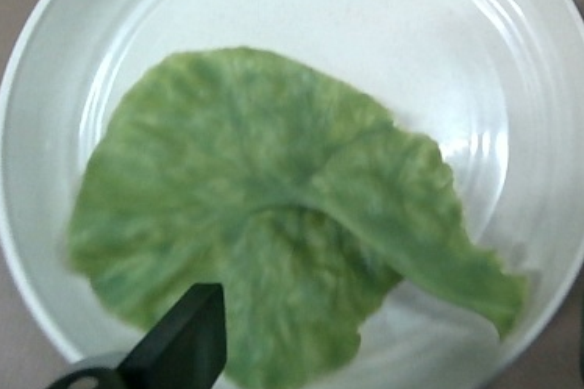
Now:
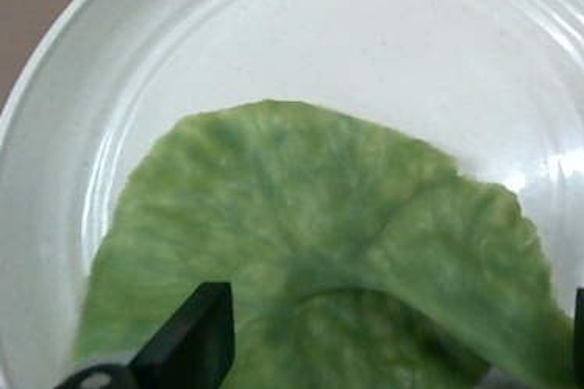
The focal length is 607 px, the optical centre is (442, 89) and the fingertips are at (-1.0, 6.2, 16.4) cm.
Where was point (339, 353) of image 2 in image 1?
[280, 256]
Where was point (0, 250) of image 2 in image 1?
[14, 143]
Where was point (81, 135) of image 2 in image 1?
[84, 57]
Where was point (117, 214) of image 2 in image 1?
[110, 127]
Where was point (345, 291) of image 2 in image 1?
[290, 208]
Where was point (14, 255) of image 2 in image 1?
[24, 148]
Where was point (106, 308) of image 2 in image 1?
[97, 201]
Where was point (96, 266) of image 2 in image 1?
[89, 167]
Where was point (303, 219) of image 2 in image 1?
[263, 147]
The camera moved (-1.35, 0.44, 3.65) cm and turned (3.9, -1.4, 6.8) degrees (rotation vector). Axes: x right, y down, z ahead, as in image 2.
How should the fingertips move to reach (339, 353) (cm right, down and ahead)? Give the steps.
In image 1: (280, 256)
Lens distortion: small
Without the rotation = (280, 256) rotated by (-3.9, 1.4, -6.8) degrees = (316, 318)
Parallax in y = 318 − 353 = -35 px
Pixels from centre = 318 − 89 = 229 px
Depth = (focal length × move down − pixels from centre × move ahead) / parallax = (607 × 0.44 − 229 × 3.65) / (-35) = (267.08 − 835.85) / (-35) = -568.77 / (-35) = 16.3 cm
Right of the camera = (x − centre x) × depth / focal length = (339 − 442) × 16.3 / 607 = -2.8 cm
Down from the camera = (y − centre y) × depth / focal length = (353 − 89) × 16.3 / 607 = 7.1 cm
Offset = (right, down, depth) − fingertips = (-2.8, 7.1, 16.3) − (-1.0, 6.2, 16.4) = (-1.8, 0.9, -0.1) cm
Would closing now pinch that exact spot? yes
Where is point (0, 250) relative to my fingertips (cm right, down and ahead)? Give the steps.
In image 1: (14, 143)
Lens distortion: small
Without the rotation = (14, 143) rotated by (-3.9, 1.4, -6.8) degrees = (43, 233)
Parallax in x = 43 − 0 = 43 px
Pixels from centre = 43 − 442 = -399 px
Depth = (focal length × move right − pixels from centre × move ahead) / parallax = (607 × (-1.35) − (-399) × 3.65) / 43 = (-819.45 − (-1456.35)) / 43 = 636.9 / 43 = 14.8 cm
Right of the camera ≈ -10.9 cm
Down from the camera ≈ 4.0 cm
Offset = (right, down, depth) − fingertips = (-10.9, 4.0, 14.8) − (-1.0, 6.2, 16.4) = (-9.9, -2.2, -1.6) cm
Would closing now pinch that exact spot? no
